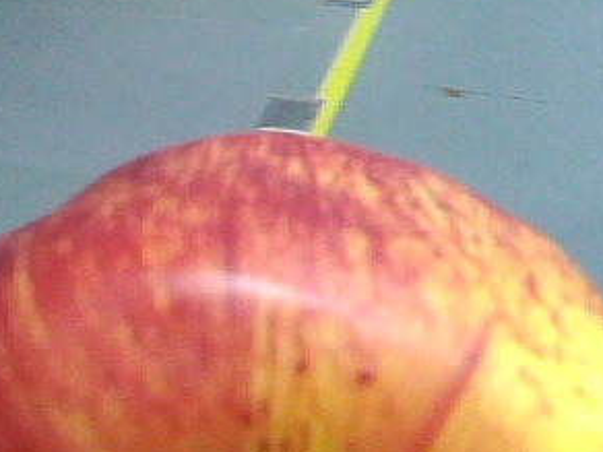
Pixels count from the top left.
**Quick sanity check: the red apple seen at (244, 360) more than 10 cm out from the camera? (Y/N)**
N

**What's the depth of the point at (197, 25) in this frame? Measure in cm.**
Around 232.7 cm.

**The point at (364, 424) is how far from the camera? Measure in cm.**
The depth is 7.7 cm.

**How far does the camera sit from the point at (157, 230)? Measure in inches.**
Looks like 3.3 in.

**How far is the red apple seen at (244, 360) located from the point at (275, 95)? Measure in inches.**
Just about 80.2 in.

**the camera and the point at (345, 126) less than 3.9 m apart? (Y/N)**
Y

